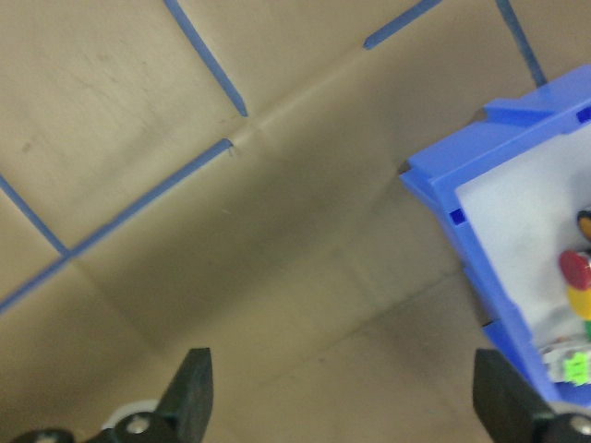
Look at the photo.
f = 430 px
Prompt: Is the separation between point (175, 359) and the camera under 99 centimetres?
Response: Yep.

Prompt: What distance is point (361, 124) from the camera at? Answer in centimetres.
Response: It's roughly 39.5 centimetres from the lens.

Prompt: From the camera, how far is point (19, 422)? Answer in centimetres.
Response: Estimated at 49.8 centimetres.

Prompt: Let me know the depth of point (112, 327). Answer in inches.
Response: I'd say 18.1 inches.

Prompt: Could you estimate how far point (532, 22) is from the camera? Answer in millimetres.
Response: I'd estimate 369 millimetres.

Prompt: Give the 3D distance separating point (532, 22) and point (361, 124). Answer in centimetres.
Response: That's roughly 16.8 centimetres.

